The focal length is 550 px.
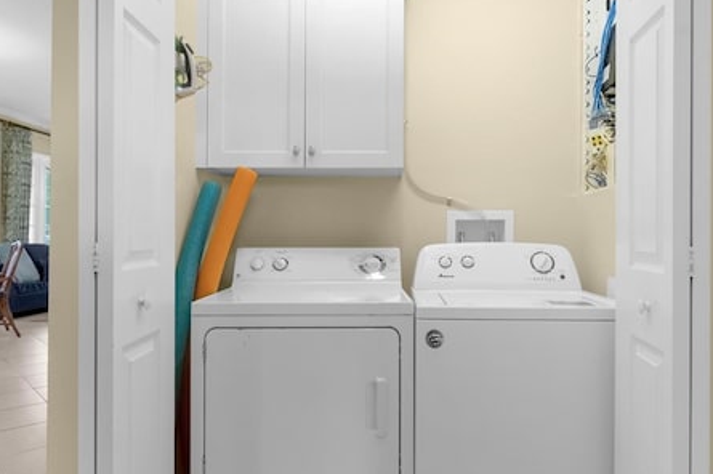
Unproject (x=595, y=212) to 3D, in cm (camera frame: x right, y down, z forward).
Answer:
(94, -10, 213)

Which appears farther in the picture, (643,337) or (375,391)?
(375,391)

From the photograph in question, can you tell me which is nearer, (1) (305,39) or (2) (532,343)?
(2) (532,343)

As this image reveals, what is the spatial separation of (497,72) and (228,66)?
3.70 ft

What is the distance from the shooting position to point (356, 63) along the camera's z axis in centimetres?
207

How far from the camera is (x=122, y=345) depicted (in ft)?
4.13

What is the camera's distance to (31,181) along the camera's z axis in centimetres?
729

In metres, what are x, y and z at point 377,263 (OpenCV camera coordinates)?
(0.09, 0.11, 2.18)

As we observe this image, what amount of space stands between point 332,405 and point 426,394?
283mm

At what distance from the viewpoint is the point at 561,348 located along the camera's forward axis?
1.59 metres

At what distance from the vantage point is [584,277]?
2.28 meters

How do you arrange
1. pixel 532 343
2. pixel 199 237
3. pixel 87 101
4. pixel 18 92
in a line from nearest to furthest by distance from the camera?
1. pixel 87 101
2. pixel 532 343
3. pixel 199 237
4. pixel 18 92

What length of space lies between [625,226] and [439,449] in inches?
32.9

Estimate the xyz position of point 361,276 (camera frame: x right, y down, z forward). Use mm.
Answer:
(22, 156, 2171)

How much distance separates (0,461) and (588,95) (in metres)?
3.11

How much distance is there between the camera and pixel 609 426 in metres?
1.58

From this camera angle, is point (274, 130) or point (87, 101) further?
point (274, 130)

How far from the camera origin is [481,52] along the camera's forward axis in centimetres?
236

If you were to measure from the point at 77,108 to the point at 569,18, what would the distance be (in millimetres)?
1968

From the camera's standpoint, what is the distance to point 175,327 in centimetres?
176

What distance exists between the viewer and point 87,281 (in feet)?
3.92

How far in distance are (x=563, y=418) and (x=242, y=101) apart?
156cm

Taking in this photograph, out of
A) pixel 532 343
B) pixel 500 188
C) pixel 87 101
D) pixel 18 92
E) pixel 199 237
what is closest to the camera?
pixel 87 101
